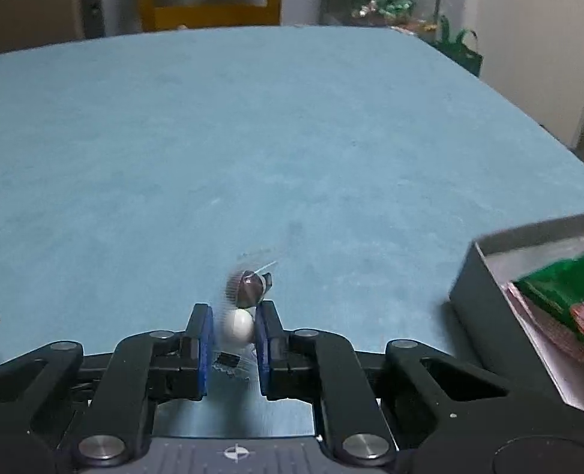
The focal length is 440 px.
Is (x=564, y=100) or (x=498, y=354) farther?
(x=564, y=100)

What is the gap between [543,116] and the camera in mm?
2171

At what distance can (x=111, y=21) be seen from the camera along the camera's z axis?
1276 millimetres

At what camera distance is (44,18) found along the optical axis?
0.91m

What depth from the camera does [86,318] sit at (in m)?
0.20

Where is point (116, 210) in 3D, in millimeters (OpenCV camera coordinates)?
(-110, -16, 266)

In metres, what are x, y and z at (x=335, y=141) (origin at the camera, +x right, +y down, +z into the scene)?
(0.036, -0.076, 0.354)

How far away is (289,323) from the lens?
0.21m

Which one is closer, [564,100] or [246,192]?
[246,192]

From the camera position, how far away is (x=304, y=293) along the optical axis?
0.23 metres

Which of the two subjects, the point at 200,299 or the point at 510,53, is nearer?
the point at 200,299

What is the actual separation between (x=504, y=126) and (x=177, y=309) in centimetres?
37.3

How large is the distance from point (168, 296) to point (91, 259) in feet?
0.18

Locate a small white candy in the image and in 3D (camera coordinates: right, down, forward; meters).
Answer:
[239,326], at (-0.015, 0.027, 0.132)

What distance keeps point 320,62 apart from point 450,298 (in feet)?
1.20

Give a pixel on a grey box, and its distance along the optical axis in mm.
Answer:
(482,277), 201 mm

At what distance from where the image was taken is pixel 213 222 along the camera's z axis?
0.874ft

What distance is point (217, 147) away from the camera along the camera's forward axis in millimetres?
334

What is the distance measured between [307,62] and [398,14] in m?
1.01
